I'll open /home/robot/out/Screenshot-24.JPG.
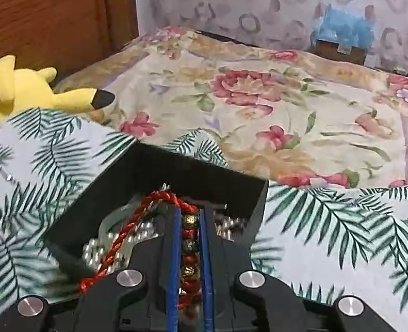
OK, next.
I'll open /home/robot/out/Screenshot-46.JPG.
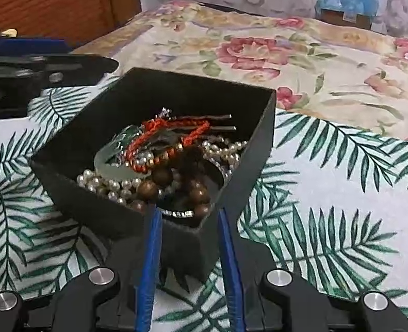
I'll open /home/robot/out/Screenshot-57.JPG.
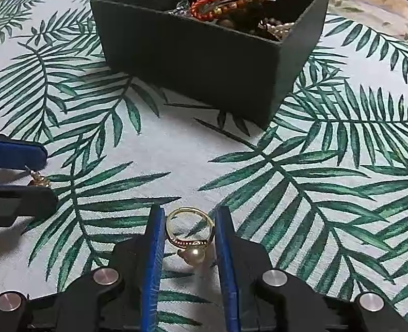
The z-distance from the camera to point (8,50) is 24.7 cm.
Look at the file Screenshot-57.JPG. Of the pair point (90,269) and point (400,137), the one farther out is point (400,137).
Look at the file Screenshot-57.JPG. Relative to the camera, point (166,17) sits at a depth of 15.5 cm.
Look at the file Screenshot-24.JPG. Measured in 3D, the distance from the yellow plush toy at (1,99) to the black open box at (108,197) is 54.5 cm.
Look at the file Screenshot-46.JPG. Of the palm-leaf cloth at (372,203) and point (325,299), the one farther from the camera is the palm-leaf cloth at (372,203).
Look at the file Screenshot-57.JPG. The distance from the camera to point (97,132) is 18.0 cm.
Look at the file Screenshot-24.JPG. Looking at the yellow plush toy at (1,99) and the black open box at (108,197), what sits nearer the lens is the black open box.
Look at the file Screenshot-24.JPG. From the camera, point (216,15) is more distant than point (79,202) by 176.8 cm.
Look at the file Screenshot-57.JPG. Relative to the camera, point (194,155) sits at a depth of 17.0 cm.
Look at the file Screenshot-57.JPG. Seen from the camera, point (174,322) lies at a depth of 11.9 cm.
